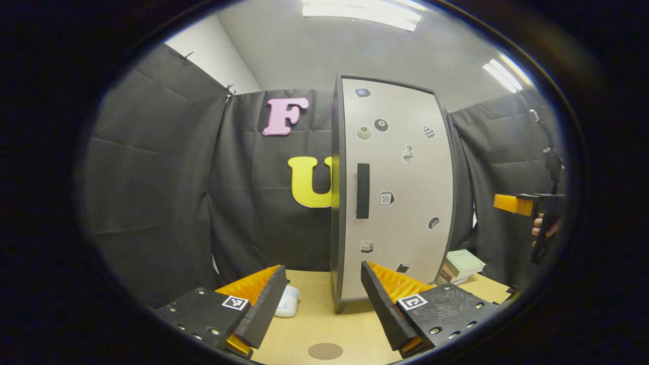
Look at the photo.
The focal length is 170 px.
The distance separating the point at (421,218) and the sticker-covered door @ (393,192) is roughly 134 mm.
The depth of the point at (421,218) is 403 mm.
The nearer to the camera, of the point at (386,262) and the point at (187,202), is the point at (386,262).
The 3D distance between the point at (218,131) and the point at (420,109) comes to 1058 mm.
From the lens, the point at (218,190) is about 805 mm away.
